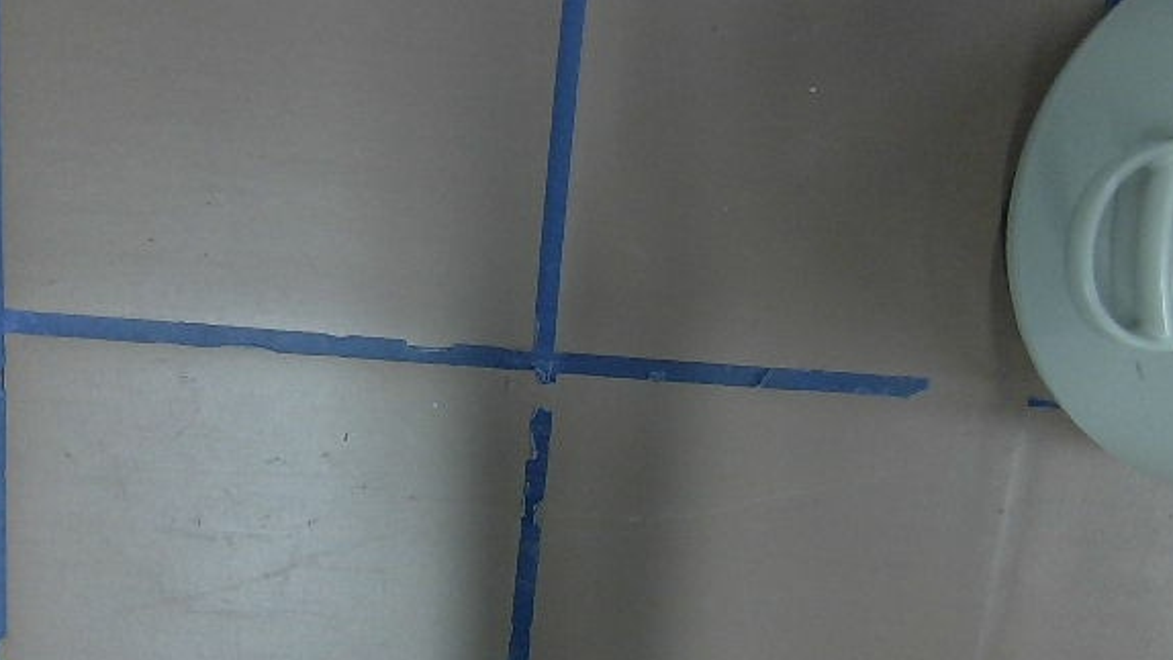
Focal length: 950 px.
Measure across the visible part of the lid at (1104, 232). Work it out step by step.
True size ≈ 17.8 cm
Endpoints: (1104, 21), (1104, 446)
Size in pixels = 446 − 21 = 425 px
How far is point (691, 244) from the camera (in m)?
0.43
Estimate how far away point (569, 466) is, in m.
0.44
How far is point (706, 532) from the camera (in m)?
0.46
